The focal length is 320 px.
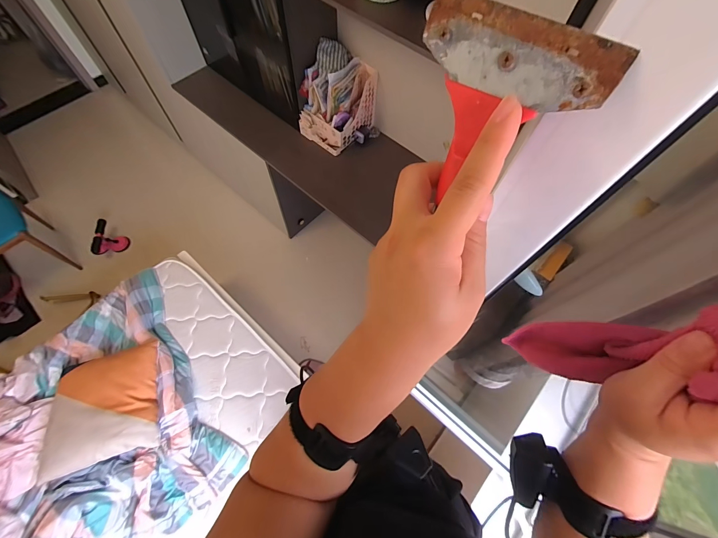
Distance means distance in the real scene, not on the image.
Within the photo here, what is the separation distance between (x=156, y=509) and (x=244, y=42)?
6.457 ft

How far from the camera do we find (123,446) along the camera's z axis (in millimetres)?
1165

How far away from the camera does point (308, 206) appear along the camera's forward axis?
221.7 cm

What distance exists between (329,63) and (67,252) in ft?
6.12

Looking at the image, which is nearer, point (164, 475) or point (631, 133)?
point (631, 133)

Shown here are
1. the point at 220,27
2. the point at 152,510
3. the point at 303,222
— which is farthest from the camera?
the point at 303,222

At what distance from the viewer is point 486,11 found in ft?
0.50

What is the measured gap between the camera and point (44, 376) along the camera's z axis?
132.5cm

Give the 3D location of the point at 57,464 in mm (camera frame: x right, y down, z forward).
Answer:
(-1089, 706, 1152)

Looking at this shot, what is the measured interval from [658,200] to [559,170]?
1023 mm

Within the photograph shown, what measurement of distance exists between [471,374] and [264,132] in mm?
1442

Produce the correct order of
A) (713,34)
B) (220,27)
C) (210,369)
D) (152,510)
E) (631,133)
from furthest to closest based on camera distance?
(220,27) > (210,369) > (152,510) > (631,133) > (713,34)

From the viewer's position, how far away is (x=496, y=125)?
154mm

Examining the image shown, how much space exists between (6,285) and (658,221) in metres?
2.92

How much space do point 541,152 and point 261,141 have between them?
1.62 metres

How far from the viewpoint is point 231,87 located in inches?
69.49

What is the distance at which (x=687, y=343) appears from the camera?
7.45 inches

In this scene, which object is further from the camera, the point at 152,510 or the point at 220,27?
the point at 220,27

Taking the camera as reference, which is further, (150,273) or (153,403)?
(150,273)

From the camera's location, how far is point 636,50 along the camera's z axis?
128mm

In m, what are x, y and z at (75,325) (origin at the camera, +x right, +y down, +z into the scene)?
(-1.228, 0.247, 1.382)

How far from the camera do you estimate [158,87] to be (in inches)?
73.93

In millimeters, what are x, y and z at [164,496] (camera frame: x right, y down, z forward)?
(-710, 829, 1162)
